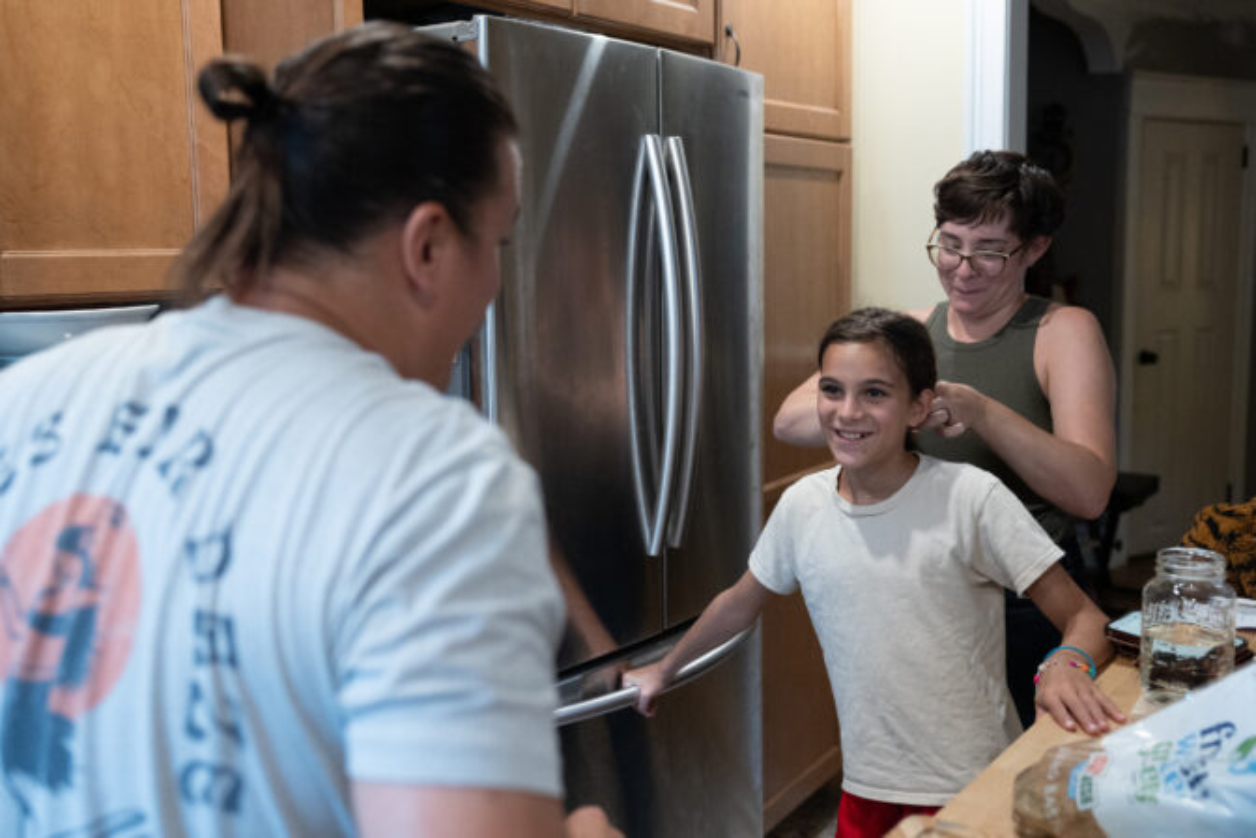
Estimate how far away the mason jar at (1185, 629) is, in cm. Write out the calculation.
Opposite edges: (1174, 546), (1164, 707)
Actual size ≈ 18.0 cm
Size in the image = √((1174 - 1164)² + (707 - 546)²) = 161 px
Focal length ≈ 1190 px
Depth = focal length · actual size / size in the image = 1190 · 18.0 / 161 = 133.0 cm
